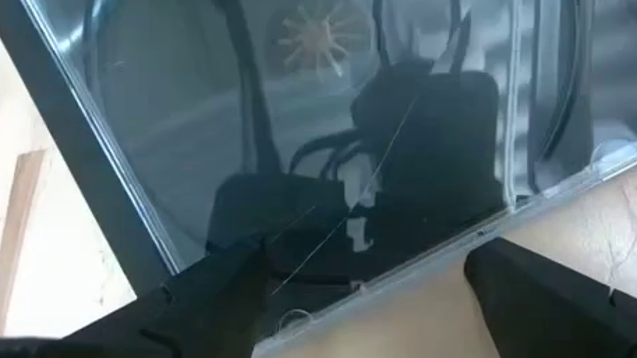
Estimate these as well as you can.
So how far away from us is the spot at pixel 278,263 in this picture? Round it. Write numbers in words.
Eleven centimetres.
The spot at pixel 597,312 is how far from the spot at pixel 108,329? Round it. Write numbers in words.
Seven centimetres.
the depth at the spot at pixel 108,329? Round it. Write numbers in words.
Six centimetres.
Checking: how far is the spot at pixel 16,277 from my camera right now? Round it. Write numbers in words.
Sixteen centimetres.
